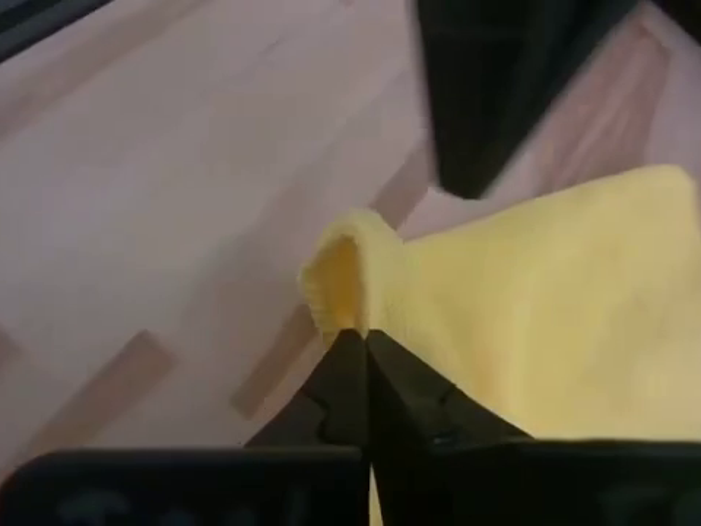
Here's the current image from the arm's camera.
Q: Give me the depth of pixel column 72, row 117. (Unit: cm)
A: 15.5 centimetres
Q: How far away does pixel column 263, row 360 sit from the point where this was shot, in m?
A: 0.155 metres
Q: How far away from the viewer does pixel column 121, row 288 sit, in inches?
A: 5.7 inches
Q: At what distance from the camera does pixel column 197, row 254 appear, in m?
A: 0.157 metres
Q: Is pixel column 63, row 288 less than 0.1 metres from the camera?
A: no
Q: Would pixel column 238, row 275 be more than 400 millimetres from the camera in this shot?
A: no
